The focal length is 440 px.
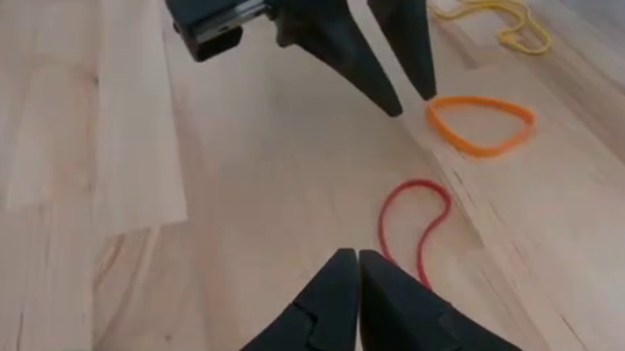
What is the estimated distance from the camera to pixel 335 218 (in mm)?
229

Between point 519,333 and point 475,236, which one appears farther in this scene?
point 475,236

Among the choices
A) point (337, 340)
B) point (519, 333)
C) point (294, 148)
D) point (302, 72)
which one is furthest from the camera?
point (302, 72)

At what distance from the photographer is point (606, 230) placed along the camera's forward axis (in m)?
0.223

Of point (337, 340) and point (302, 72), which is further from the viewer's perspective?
point (302, 72)

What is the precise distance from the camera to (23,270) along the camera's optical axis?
208 millimetres

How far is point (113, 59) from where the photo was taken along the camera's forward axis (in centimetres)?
32.7

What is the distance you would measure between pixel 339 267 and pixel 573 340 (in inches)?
5.92

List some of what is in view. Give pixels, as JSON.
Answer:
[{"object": "red band", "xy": [414, 227]}]

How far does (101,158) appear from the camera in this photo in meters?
0.258

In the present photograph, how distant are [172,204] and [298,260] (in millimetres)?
76

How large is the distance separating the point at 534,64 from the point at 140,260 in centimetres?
29.8

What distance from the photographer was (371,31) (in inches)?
14.00

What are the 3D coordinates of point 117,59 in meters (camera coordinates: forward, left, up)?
(0.327, 0.142, 0.085)

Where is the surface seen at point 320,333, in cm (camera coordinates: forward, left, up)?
(6.3, -0.1, -2.3)

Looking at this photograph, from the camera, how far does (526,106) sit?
292 millimetres

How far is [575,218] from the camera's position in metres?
0.229

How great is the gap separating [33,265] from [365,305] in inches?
7.49
